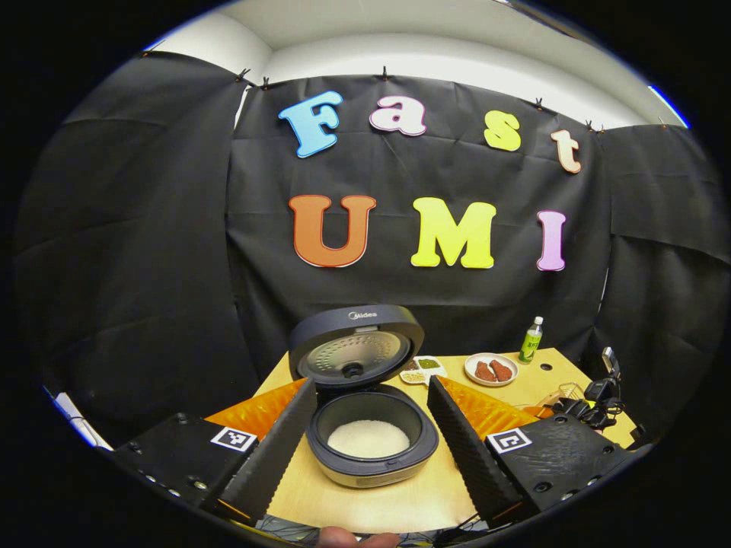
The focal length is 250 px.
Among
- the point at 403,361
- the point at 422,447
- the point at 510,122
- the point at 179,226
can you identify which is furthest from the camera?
the point at 510,122

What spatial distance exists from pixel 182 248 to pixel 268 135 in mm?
578

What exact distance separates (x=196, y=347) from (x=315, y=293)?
1.683 ft

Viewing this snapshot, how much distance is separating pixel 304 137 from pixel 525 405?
4.130 ft

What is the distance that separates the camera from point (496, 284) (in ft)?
2.81

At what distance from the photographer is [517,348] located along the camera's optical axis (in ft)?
2.93

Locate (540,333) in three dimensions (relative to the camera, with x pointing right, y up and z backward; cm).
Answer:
(60.1, -23.6, -66.0)

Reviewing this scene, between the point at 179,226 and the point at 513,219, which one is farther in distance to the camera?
the point at 513,219

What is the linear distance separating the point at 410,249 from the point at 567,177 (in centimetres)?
82.4

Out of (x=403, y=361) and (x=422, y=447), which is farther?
(x=403, y=361)

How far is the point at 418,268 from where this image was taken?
0.88m

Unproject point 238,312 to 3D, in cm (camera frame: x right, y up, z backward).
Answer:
(-51.7, -17.4, -88.2)

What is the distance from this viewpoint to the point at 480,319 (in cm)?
88.0

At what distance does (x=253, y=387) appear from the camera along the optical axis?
0.92 metres

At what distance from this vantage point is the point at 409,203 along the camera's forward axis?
838 millimetres

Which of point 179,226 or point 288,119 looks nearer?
point 179,226

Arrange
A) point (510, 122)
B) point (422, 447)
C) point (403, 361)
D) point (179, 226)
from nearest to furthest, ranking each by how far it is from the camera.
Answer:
1. point (422, 447)
2. point (403, 361)
3. point (179, 226)
4. point (510, 122)

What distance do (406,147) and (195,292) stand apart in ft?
3.12

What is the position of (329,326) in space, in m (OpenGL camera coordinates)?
(-0.045, -0.074, -0.293)

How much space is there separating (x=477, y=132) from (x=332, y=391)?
42.36 inches

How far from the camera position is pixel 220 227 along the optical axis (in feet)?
2.51

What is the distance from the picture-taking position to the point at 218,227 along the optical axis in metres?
0.76

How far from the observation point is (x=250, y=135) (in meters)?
0.74
